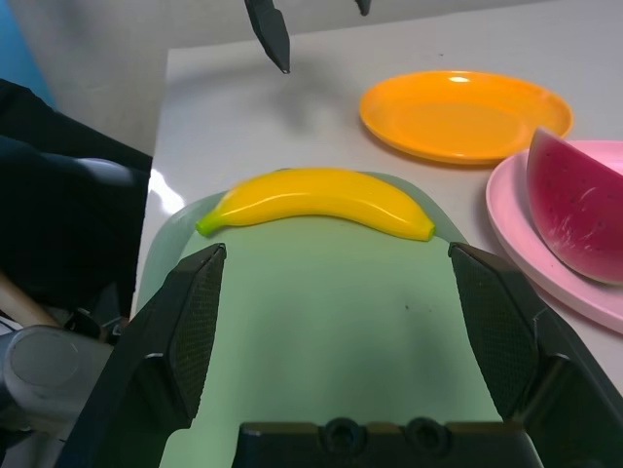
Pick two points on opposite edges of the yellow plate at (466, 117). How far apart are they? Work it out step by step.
Real span ≈ 18.3 cm
Edge pixels: (361, 117), (572, 117)
Apparent span = 572 − 361 = 211 px
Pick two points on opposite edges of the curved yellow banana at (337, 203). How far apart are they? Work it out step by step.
Real span ≈ 14.0 cm
Edge pixels: (221, 201), (418, 205)
Apparent span = √((418 − 221)² + (205 − 201)²) = 197 px
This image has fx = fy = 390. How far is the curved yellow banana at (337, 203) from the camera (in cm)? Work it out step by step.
Distance from the camera = focal length × real span ÷ apparent span = 390 × 14.0 ÷ 197 = 27.7 cm
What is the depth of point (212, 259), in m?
0.11
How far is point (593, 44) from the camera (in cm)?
49.3
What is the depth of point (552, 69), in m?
0.45
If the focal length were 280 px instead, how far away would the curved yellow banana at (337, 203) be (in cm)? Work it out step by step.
Distance from the camera = focal length × real span ÷ apparent span = 280 × 14.0 ÷ 197 = 19.9 cm
